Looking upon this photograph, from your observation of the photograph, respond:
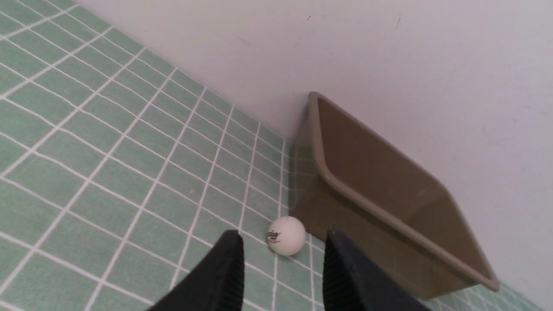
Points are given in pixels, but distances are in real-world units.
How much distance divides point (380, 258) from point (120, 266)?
1.066 ft

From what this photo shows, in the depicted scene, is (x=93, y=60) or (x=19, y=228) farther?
(x=93, y=60)

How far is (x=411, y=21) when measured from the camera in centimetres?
52.7

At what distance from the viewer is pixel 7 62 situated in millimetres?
352

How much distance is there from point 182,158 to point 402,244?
0.274m

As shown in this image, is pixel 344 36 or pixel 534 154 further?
pixel 534 154

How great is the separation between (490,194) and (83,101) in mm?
658

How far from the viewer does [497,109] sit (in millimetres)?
597

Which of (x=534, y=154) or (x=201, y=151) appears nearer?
(x=201, y=151)

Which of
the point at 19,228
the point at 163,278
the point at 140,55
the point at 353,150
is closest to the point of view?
the point at 19,228

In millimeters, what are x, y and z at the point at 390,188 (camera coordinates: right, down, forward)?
(189, 47, 653)

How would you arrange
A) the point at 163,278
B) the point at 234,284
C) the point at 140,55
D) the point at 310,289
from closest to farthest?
the point at 234,284
the point at 163,278
the point at 310,289
the point at 140,55

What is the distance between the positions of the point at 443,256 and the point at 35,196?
41.3 centimetres

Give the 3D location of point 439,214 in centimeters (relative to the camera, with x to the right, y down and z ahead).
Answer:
(25.5, 8.7, 61.9)

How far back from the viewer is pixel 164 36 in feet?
1.770

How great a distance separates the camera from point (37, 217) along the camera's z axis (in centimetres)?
26.7

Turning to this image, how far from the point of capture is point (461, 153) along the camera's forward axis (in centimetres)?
64.7

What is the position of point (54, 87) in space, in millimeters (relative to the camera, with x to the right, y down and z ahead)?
(-210, -69, 370)

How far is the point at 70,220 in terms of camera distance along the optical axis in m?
0.281

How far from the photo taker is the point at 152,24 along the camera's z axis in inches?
20.91

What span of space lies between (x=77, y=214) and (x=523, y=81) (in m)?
0.600

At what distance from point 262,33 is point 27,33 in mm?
276

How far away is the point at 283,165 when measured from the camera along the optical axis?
562 mm
